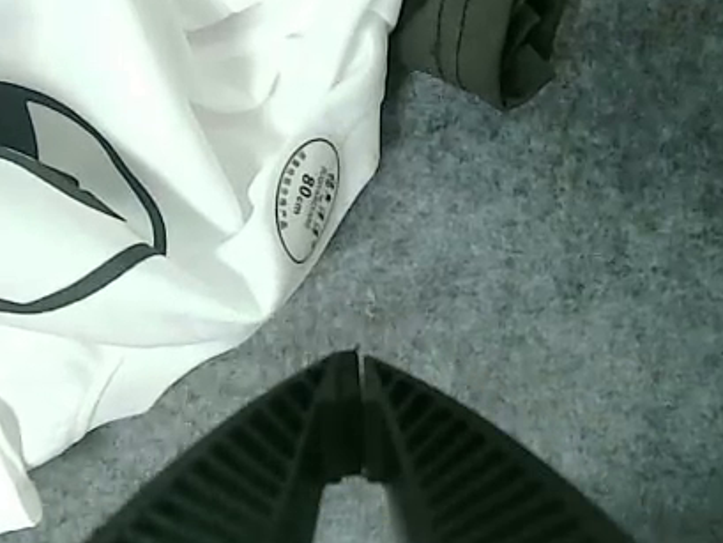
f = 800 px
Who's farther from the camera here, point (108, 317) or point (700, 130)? Point (700, 130), it's more distant.
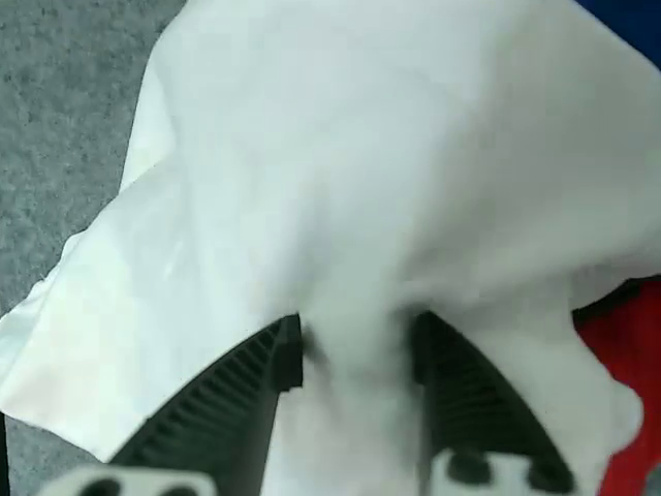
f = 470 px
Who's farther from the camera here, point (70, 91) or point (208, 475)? Point (70, 91), it's more distant.
